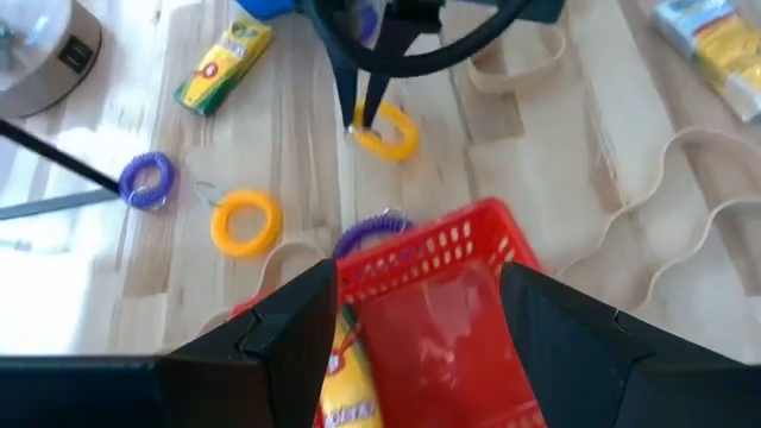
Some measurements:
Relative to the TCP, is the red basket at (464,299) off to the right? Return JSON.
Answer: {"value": true}
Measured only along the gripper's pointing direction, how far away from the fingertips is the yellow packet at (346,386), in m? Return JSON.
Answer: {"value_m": 0.056}
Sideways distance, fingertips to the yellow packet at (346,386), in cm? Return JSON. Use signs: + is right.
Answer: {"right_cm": -2.9}
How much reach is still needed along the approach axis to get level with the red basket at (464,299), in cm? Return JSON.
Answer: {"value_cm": 10.3}
